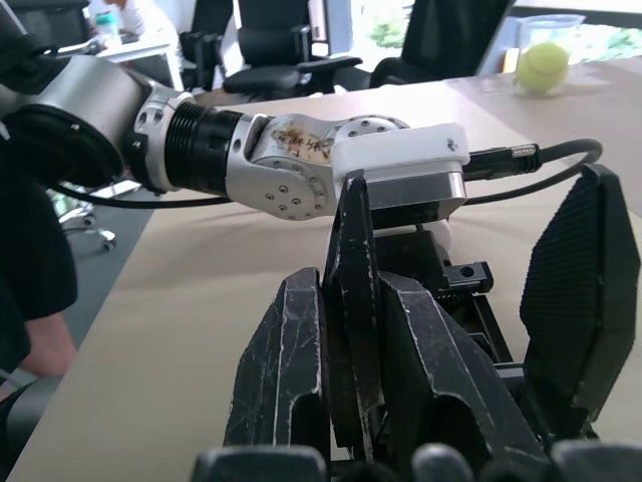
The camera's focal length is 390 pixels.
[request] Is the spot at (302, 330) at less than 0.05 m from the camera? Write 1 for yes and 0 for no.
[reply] 0
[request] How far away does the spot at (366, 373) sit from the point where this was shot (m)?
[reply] 0.080 m
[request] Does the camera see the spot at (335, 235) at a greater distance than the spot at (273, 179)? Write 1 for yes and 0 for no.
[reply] 0
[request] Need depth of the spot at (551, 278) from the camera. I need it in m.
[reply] 0.092 m
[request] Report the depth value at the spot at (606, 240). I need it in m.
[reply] 0.075 m
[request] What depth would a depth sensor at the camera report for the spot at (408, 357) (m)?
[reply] 0.065 m
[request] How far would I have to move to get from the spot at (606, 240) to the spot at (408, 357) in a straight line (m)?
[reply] 0.046 m
